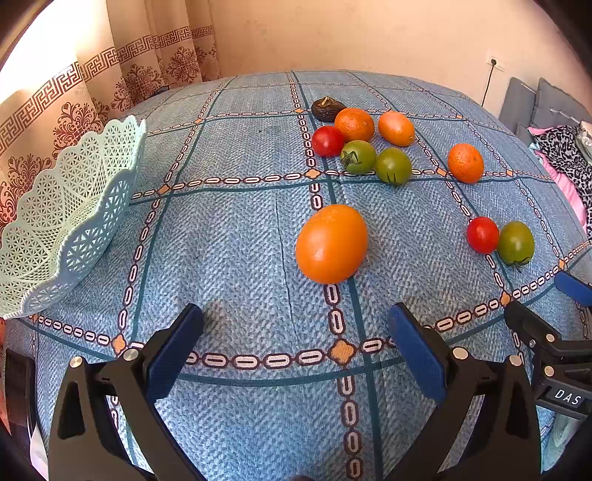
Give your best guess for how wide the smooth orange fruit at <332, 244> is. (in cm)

3.3 centimetres

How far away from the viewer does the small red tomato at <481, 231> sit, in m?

0.115 metres

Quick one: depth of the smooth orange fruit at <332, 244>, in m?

0.102 metres

